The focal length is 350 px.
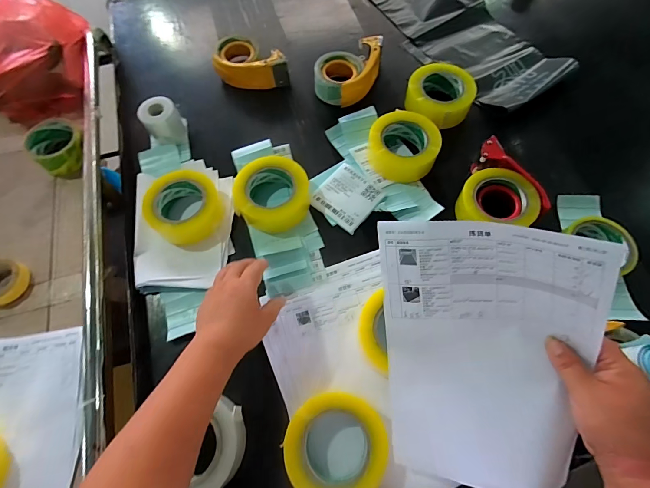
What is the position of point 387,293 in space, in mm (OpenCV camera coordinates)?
(76, 59, 417)

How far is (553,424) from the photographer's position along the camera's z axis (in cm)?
39.3

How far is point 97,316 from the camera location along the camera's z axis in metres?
0.498

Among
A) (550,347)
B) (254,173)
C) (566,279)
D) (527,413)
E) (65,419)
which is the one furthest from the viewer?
(254,173)

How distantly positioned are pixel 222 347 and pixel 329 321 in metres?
0.209

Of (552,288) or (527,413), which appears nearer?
(552,288)

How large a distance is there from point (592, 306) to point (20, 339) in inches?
28.98

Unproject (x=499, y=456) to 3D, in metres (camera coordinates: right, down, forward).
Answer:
(0.215, 0.262, 0.427)

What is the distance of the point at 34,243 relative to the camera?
0.593m

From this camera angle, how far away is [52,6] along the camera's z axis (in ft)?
2.142

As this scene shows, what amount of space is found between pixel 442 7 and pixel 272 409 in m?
0.962

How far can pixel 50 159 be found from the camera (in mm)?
618

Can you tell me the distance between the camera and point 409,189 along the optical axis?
0.656 meters

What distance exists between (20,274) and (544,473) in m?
0.781

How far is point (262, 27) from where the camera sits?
0.855 m

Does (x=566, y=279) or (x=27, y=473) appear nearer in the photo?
(x=566, y=279)

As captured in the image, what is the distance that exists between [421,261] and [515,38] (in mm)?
776

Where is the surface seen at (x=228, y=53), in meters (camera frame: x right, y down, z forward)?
(-0.212, -0.416, 0.755)

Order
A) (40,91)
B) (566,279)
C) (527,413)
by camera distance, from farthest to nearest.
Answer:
(40,91) → (527,413) → (566,279)

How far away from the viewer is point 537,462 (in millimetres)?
397

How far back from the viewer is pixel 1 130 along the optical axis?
0.702 meters

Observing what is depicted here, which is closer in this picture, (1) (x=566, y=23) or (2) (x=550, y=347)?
(2) (x=550, y=347)

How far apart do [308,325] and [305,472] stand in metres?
0.195
